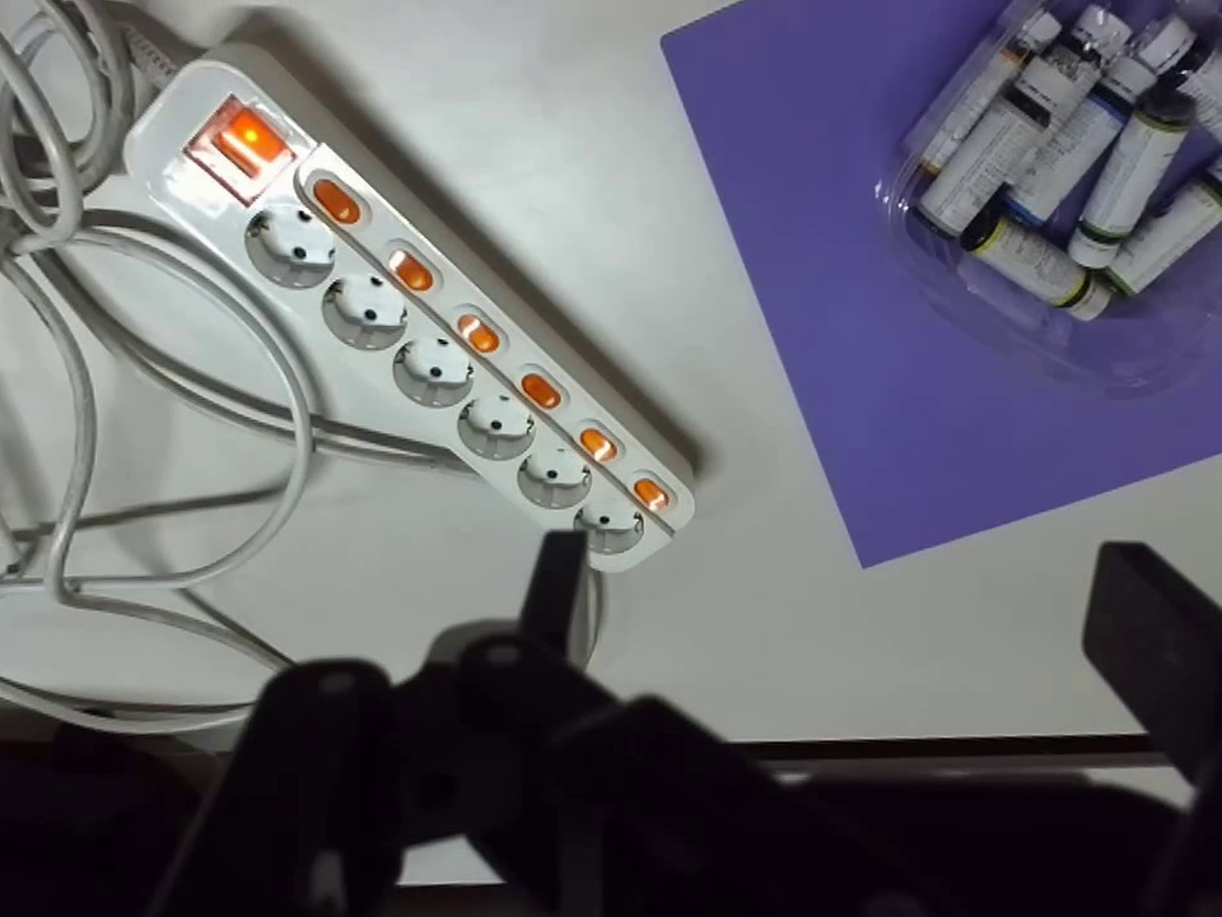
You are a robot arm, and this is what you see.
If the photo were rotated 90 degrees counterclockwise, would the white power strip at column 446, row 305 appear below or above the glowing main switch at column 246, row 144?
above
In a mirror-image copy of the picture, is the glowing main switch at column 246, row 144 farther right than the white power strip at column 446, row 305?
yes
